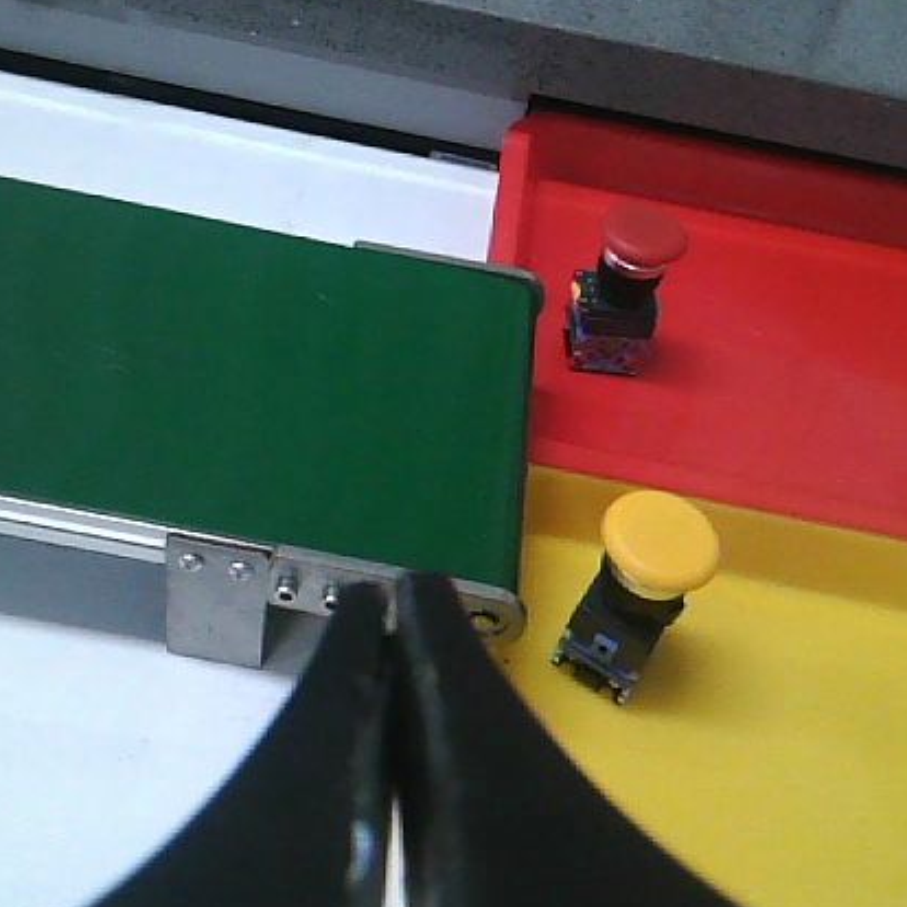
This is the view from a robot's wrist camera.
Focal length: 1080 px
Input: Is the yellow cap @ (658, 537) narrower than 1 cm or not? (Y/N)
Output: N
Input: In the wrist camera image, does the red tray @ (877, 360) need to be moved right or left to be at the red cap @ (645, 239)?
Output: left
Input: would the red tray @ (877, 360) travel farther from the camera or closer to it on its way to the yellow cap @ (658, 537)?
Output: closer
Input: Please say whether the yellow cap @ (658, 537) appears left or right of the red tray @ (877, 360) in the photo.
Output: left
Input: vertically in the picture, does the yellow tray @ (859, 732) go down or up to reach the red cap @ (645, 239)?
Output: up
